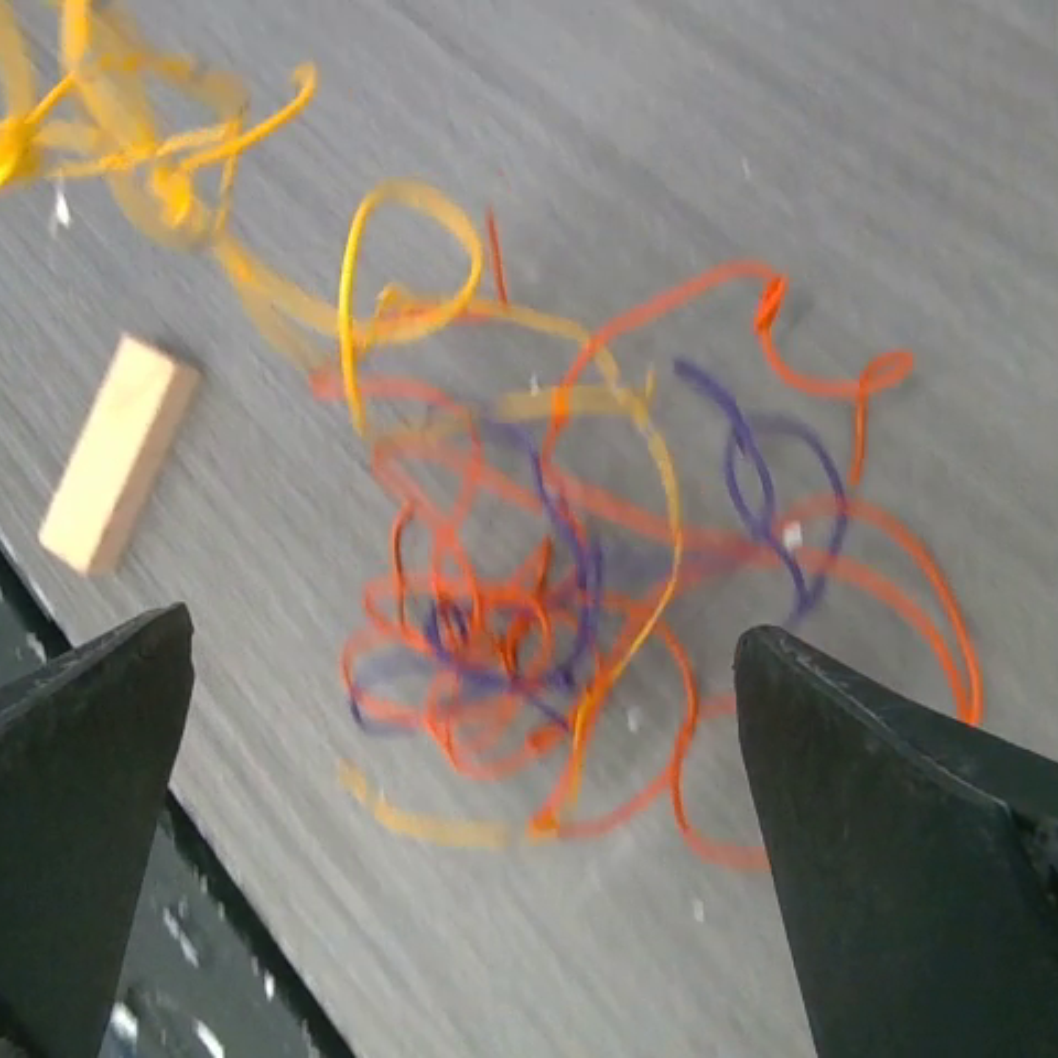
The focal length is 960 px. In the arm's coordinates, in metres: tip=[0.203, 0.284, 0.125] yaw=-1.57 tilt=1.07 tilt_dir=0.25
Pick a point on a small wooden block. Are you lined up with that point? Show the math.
Small wooden block: at (150, 384)
Spot straight below the gripper: (632, 648)
Offset right in the image ~ -0.150 m
Offset up in the image ~ 0.083 m
Image right, in the arm's axes = (cos(yaw), sin(yaw)) = (cos(-1.57), sin(-1.57)) = (0.001, -1.000)
Image up, in the arm's axes = (-sin(yaw), cos(yaw)) = (1.000, 0.001)
Move = offset right * image right + offset up * image up = -0.150 * (0.001, -1.000) + 0.083 * (1.000, 0.001) = (0.083, 0.150) m
Goal = tip + move = (0.203, 0.284) + (0.083, 0.150) = (0.286, 0.434) m
Length of the move = sqrt(0.083**2 + 0.150**2) = 0.171 m
Lined up (within 0.02 m)? 0.171 >= 0.02, so no
